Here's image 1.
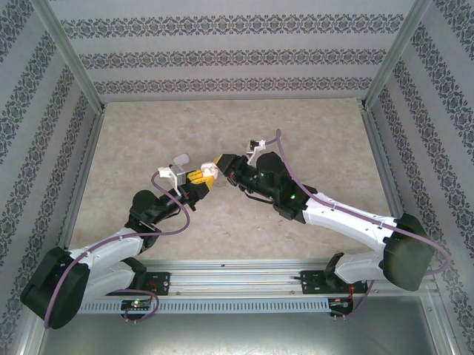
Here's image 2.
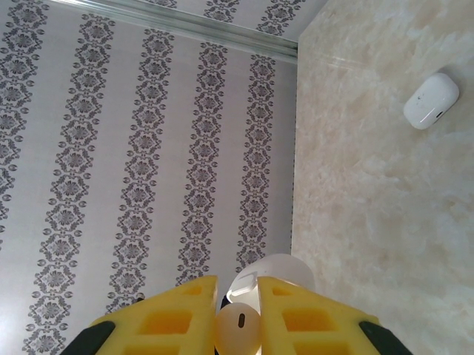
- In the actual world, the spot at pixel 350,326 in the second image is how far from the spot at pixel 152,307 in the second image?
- 4.5 cm
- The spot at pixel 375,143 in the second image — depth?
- 42.7 cm
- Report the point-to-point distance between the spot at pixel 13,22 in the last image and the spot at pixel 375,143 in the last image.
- 75.2 cm
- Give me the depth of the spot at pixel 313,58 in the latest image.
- 64.4 cm
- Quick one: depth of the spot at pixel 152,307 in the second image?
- 7.0 cm
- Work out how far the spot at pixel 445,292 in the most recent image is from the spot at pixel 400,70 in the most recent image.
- 28.4 cm
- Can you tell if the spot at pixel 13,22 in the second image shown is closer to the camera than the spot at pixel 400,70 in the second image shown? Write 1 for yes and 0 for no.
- 0
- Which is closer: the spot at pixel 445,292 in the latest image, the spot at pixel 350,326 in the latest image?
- the spot at pixel 350,326 in the latest image
